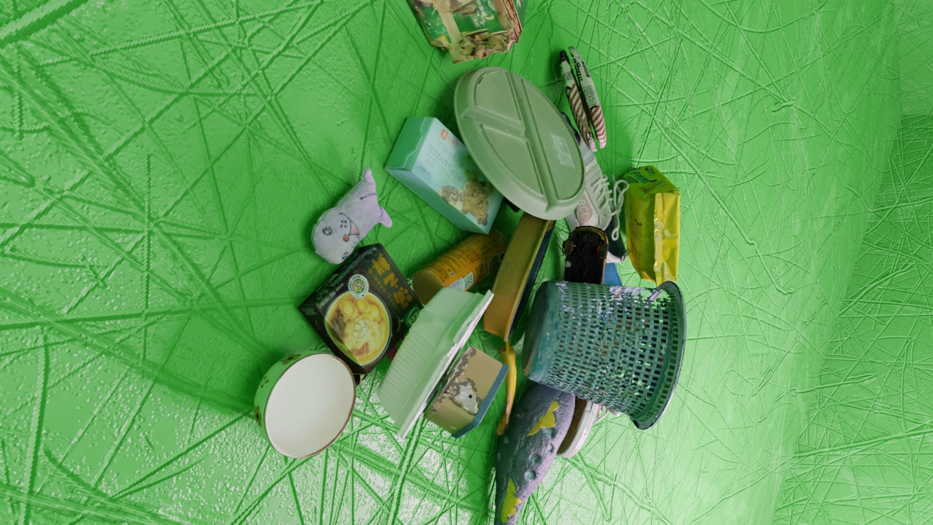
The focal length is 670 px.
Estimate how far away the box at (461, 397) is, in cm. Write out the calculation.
Edge pixels: (489, 355), (444, 430)
Actual span across the view ≈ 11.2 cm
Span in pixels = √((489 - 444)² + (430 - 355)²) = 87 px
Distance from the camera = focal length × actual span / span in pixels = 670 × 11.2 / 87 = 86.3 cm
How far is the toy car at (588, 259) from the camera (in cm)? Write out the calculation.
Edge pixels: (585, 226), (585, 283)
Actual span across the view ≈ 9.3 cm
Span in pixels = 283 - 226 = 57 px
Distance from the camera = focal length × actual span / span in pixels = 670 × 9.3 / 57 = 109.3 cm
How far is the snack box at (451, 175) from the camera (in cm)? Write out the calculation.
Edge pixels: (399, 135), (498, 212)
Actual span across the view ≈ 16.0 cm
Span in pixels = √((498 - 399)² + (212 - 135)²) = 125 px
Distance from the camera = focal length × actual span / span in pixels = 670 × 16.0 / 125 = 85.8 cm
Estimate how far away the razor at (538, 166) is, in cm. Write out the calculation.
Edge pixels: (539, 98), (539, 218)
Actual span across the view ≈ 17.6 cm
Span in pixels = 218 - 98 = 120 px
Distance from the camera = focal length × actual span / span in pixels = 670 × 17.6 / 120 = 98.3 cm
